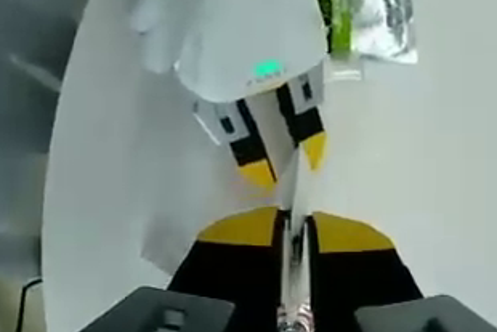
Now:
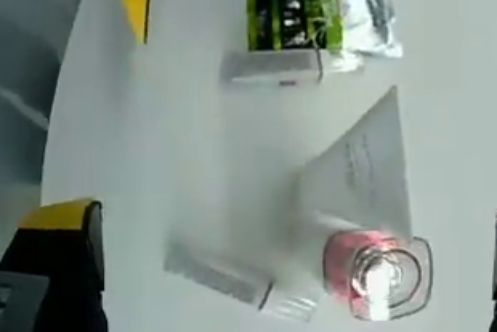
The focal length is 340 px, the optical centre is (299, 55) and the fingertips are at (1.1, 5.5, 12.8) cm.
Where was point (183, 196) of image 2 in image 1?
[169, 189]
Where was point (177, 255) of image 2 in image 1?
[154, 245]
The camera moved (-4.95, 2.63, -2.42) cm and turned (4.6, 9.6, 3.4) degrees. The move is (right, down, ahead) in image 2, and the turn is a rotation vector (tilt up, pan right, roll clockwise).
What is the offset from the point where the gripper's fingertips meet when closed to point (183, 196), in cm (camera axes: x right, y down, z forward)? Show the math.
Match in image 1: (169, 189)
Lens distortion: large, but it has little effect on this depth
With the camera's turn undone = (169, 189) rotated by (-4.6, -9.6, -3.4) degrees = (102, 245)
Disparity in x = 102 - 183 = -81 px
Pixels from centre = 102 - 299 = -197 px
Depth = (focal length * move right - pixels from centre * move ahead) / disparity = (340 * (-4.95) - (-197) * (-2.42)) / (-81) = (-1683 - 476.74) / (-81) = -2159.74 / (-81) = 26.7 cm
Right of the camera: about -10.1 cm
Down from the camera: about 12.4 cm
Offset = (right, down, depth) - fingertips = (-10.1, 12.4, 26.7) - (1.1, 5.5, 12.8) = (-11.2, 6.9, 13.9) cm
Would closing now pinch that exact spot? no
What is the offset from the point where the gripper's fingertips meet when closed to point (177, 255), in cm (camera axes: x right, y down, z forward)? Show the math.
Match in image 1: (154, 245)
Lens distortion: too large to triangulate
Estimated depth: about 21.8 cm
Right of the camera: about -9.5 cm
Down from the camera: about 15.6 cm
Offset = (right, down, depth) - fingertips = (-9.5, 15.6, 21.8) - (1.1, 5.5, 12.8) = (-10.6, 10.1, 9.0) cm
Would closing now pinch that exact spot? no
